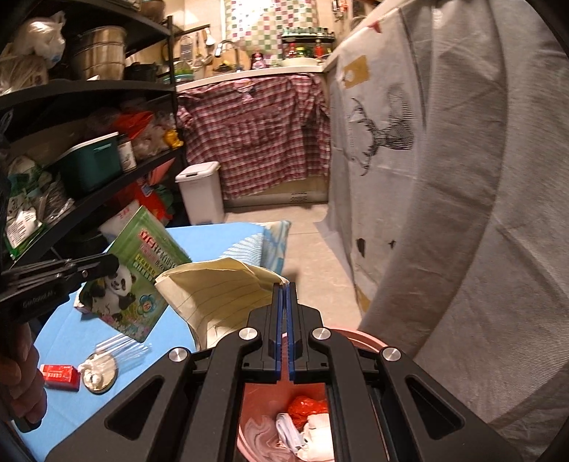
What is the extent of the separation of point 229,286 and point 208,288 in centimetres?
1.2

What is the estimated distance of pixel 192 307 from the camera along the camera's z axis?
0.367ft

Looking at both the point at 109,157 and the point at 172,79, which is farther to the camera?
the point at 172,79

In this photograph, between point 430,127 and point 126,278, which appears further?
point 430,127

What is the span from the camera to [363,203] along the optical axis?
537 mm

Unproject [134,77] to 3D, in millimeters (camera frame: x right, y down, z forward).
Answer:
(-708, -736, 695)

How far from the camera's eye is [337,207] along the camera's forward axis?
0.988 metres

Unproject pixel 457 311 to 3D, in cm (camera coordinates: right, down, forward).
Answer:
(23.3, 10.6, 22.1)

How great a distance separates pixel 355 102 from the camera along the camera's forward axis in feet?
1.394

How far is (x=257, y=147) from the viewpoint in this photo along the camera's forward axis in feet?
3.803

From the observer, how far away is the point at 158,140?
1.011 m

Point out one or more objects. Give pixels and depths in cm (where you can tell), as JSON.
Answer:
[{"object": "round lid", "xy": [99, 373]}, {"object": "red box", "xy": [60, 376]}, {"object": "pink bin", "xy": [357, 336], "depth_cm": 30.8}]

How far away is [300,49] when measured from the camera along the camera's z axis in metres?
1.234

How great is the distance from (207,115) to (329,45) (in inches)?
40.97

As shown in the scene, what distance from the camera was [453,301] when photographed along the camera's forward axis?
23.7cm

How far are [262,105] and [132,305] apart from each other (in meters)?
1.141

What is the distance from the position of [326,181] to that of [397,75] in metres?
0.909

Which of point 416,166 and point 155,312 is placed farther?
point 416,166
